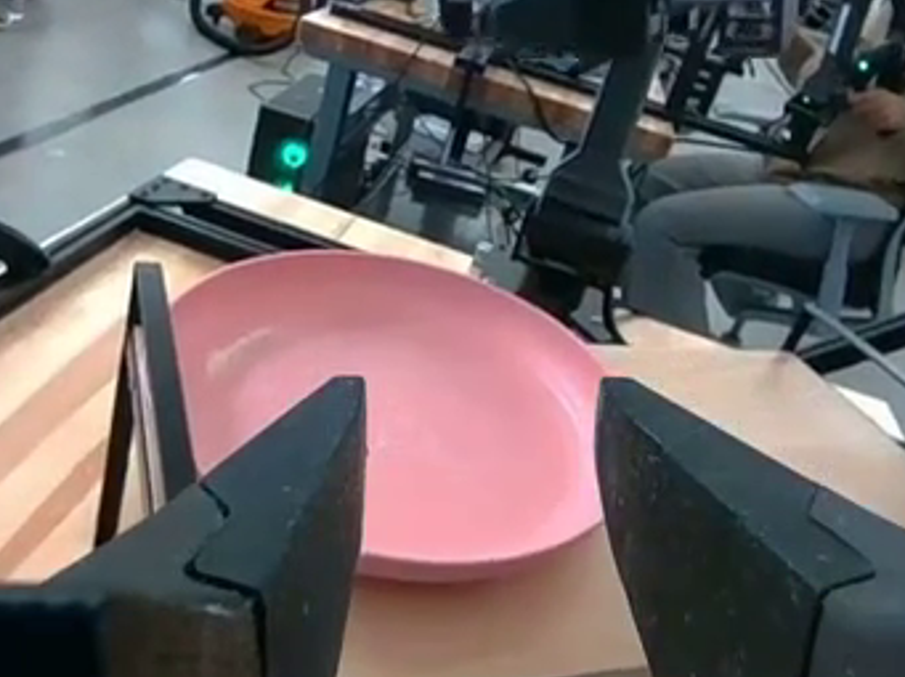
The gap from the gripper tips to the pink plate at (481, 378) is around 28 centimetres.
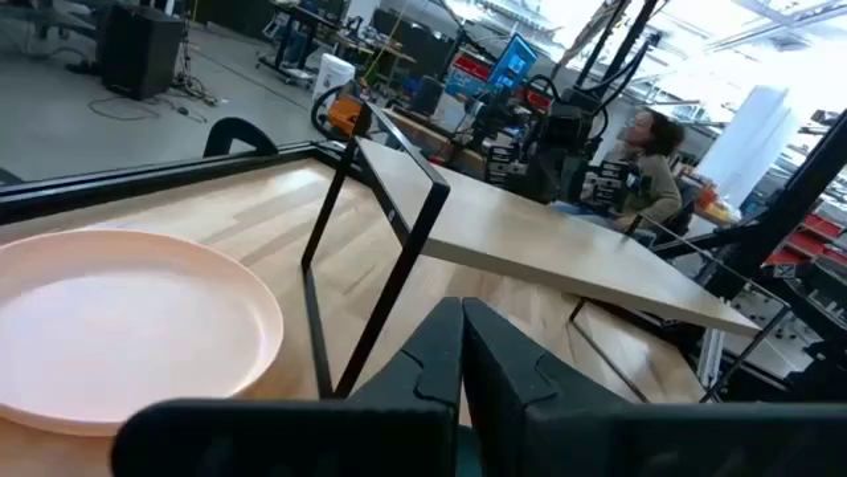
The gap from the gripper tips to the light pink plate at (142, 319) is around 29 centimetres.
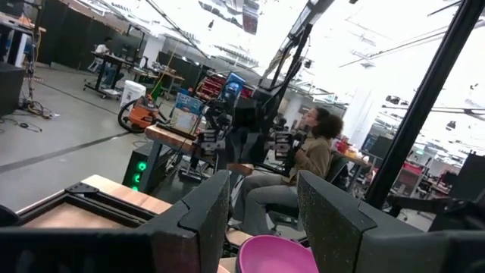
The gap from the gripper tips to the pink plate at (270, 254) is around 38 centimetres.
